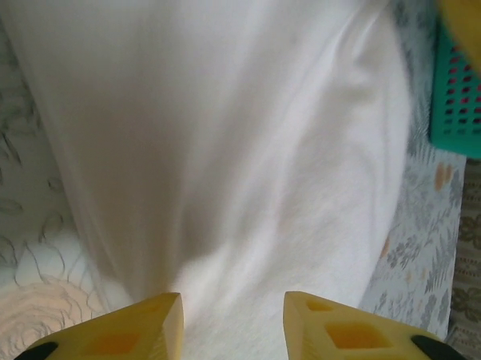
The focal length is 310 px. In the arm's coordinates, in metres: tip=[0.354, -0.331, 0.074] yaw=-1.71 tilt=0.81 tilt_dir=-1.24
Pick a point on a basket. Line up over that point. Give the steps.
Basket: at (455, 127)
Going straight down, the gripper lands at: (149, 263)
Error right in the picture ≈ 0.350 m
Error up in the picture ≈ 0.071 m
Picture right, in the arm's axes = (cos(yaw), sin(yaw)) = (cos(-1.71), sin(-1.71)) = (-0.139, -0.990)
Picture up, in the arm's axes = (-sin(yaw), cos(yaw)) = (0.990, -0.139)
Move = error right × picture right + error up × picture up = 0.350 × (-0.139, -0.990) + 0.071 × (0.990, -0.139) = (0.022, -0.356) m
New position = tip + move = (0.354, -0.331) + (0.022, -0.356) = (0.376, -0.687) m
Length of the move = √(0.022² + (-0.356)²) = 0.357 m
Lined up before moving (within 0.02 m)? 0.357 ≥ 0.02, so no
